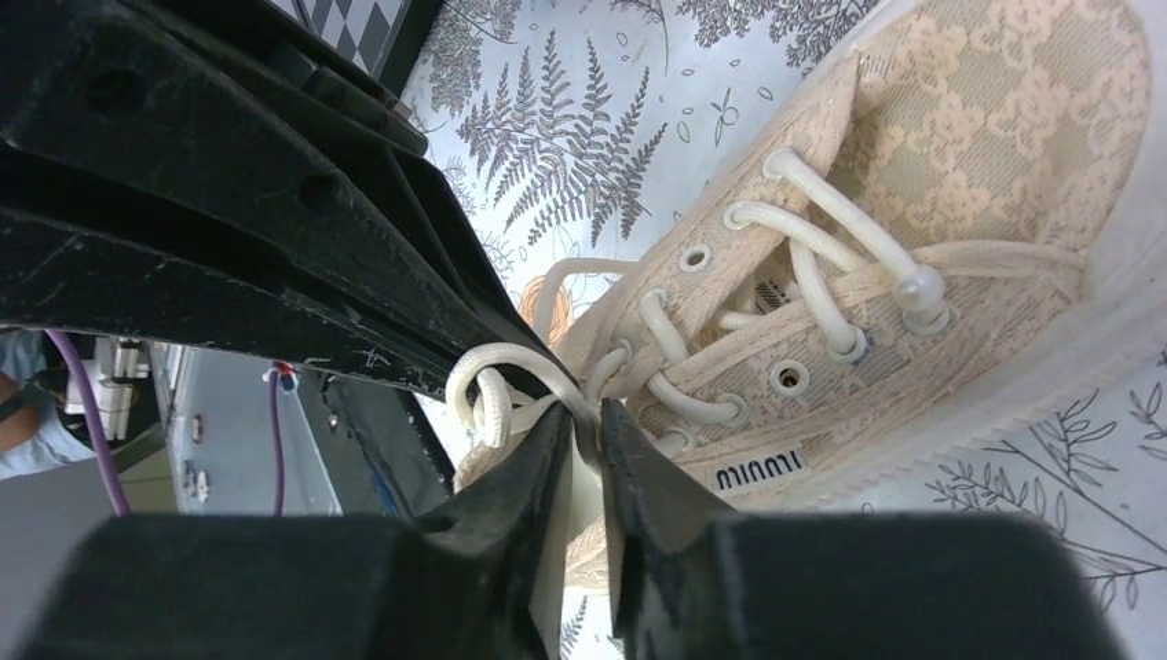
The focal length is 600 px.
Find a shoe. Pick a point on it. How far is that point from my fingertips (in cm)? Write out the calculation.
Where the fingertips would meet: at (585, 410), depth ≈ 14.9 cm
Shoe: at (954, 164), depth ≈ 13.7 cm
Ahead = object depth - fingertip depth = 13.7 - 14.9 = -1.2 cm
Right of the fingertips ≈ 8.6 cm
Down from the fingertips ≈ -5.8 cm
Distance = √(ahead² + right² + down²) = √((-1.2)² + 8.6² + (-5.8)²) = 10.4 cm
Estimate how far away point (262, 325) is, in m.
0.117
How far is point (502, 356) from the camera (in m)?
0.133
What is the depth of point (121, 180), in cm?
8.7
